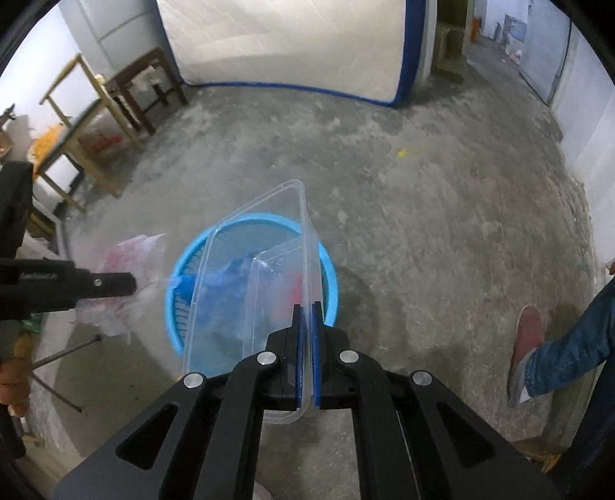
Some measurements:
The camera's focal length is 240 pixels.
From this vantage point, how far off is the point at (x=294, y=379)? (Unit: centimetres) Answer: 7.3 cm
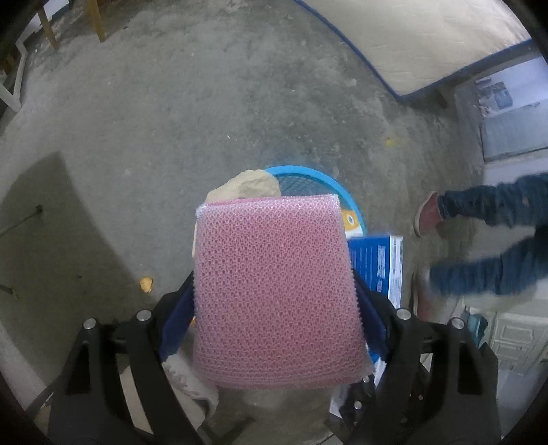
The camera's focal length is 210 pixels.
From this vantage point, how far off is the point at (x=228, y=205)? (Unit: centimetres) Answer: 10.6 cm
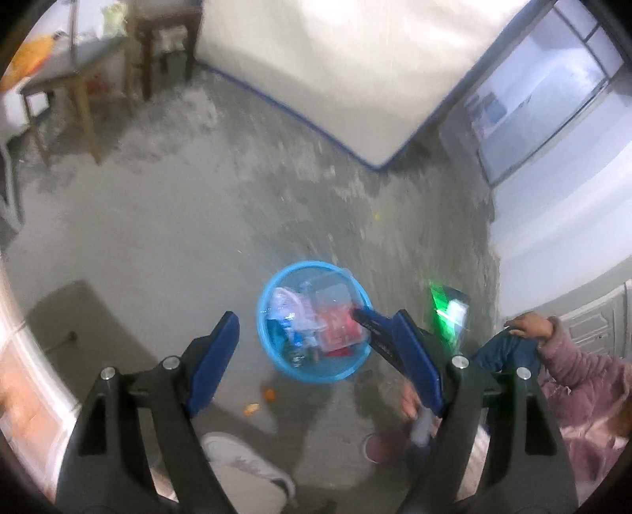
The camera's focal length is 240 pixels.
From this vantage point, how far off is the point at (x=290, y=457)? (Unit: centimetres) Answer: 47.5 cm
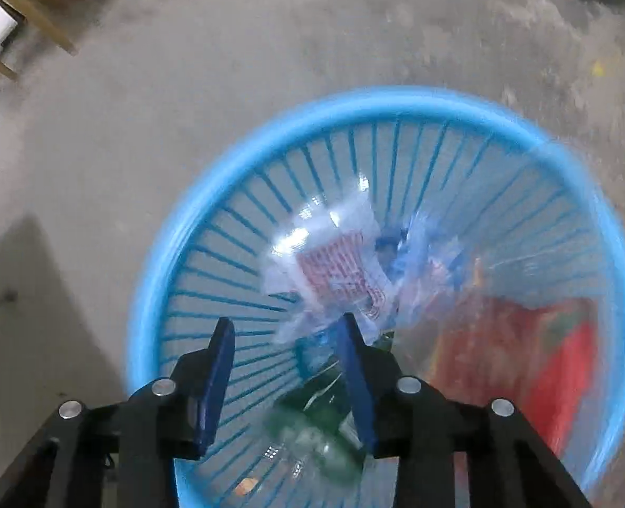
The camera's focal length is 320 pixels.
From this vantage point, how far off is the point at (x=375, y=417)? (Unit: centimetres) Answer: 7.0 cm
